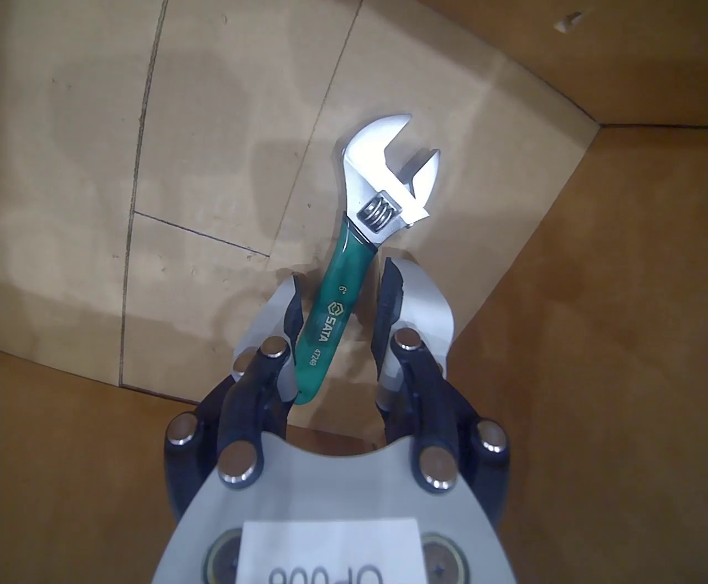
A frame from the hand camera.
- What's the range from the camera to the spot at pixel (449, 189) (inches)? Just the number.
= 4.5
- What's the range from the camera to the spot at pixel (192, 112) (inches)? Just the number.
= 3.8
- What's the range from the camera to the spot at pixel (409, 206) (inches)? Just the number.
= 4.2
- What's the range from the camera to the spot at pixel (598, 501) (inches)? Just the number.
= 2.7
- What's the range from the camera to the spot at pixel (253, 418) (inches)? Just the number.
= 2.6
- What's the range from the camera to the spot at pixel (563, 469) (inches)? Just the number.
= 3.3
